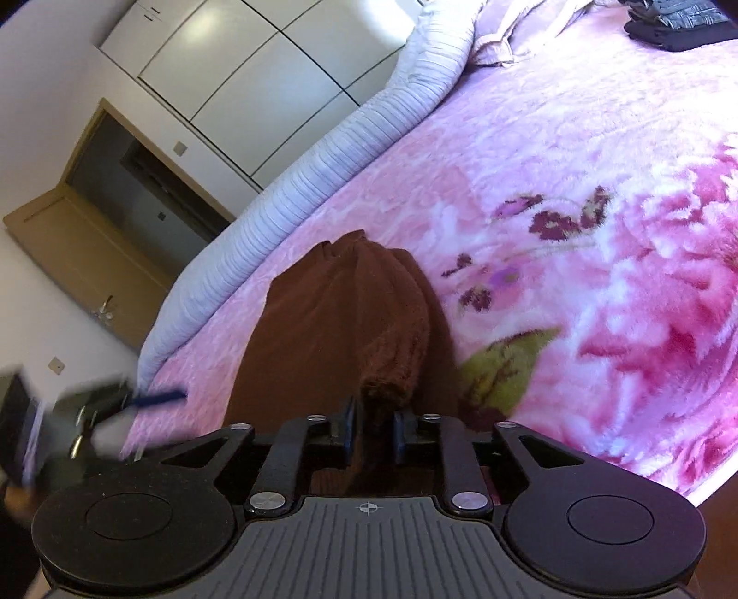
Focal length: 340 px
At what distance from the camera does the open door located at (92, 243) appear?
A) 166.9 cm
B) 117.1 cm
C) 82.2 cm
D) 57.7 cm
A
hey which is further back, the spot at pixel (177, 490) or the spot at pixel (129, 288)
A) the spot at pixel (129, 288)
B) the spot at pixel (177, 490)
A
the depth at the spot at pixel (566, 319)?
A) 61.0 cm
B) 32.9 cm
C) 9.6 cm
D) 17.7 cm
D
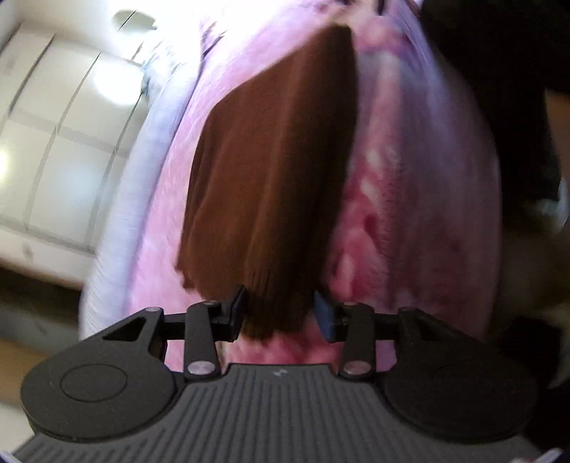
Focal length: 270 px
At what distance from the camera does the spot at pixel (109, 40) appear?
A) 79.4 cm
B) 46.4 cm
C) 232.6 cm
D) 135.9 cm
D
hey which is further back, the spot at pixel (274, 215) or the spot at pixel (140, 117)
A) the spot at pixel (140, 117)
B) the spot at pixel (274, 215)
A
the depth at the spot at pixel (335, 83)?
A) 8.2 cm
B) 16.9 cm
C) 35.0 cm
B
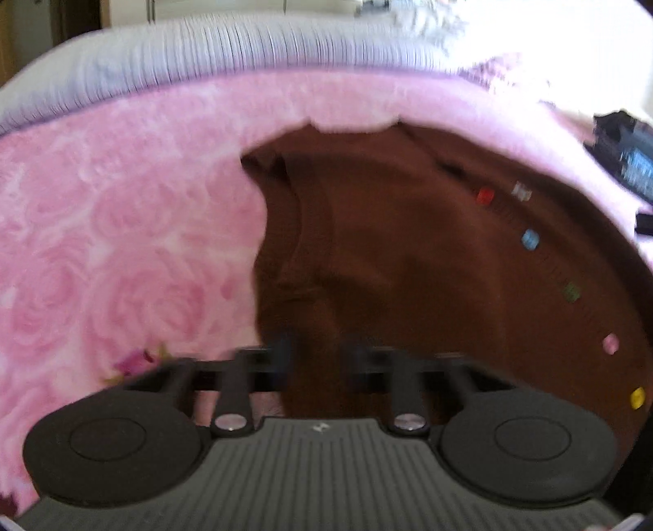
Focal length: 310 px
At what distance from the camera does the brown knit vest located at (409, 262) appear?
A) 37.8 cm
B) 17.4 cm
B
hey which is further back, the pink rose bedspread located at (122, 245) or the spot at pixel (278, 110)
A) the spot at pixel (278, 110)
B) the pink rose bedspread located at (122, 245)
A
the depth at the spot at pixel (511, 249)?
A) 20.4 cm
B) 13.7 cm
A
